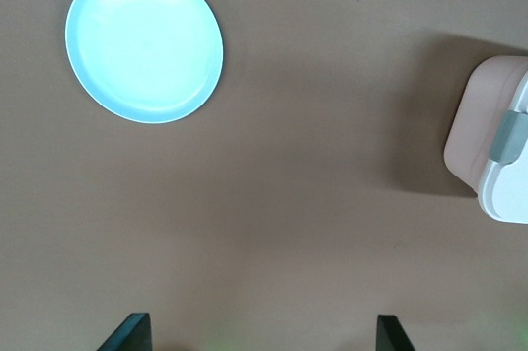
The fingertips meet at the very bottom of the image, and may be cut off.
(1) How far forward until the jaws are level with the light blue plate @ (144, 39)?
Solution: That'd be 33.3 centimeters.
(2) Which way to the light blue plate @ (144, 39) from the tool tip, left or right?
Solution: The light blue plate @ (144, 39)? left.
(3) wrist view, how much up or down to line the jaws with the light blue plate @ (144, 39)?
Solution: Approximately 22.4 centimeters up.
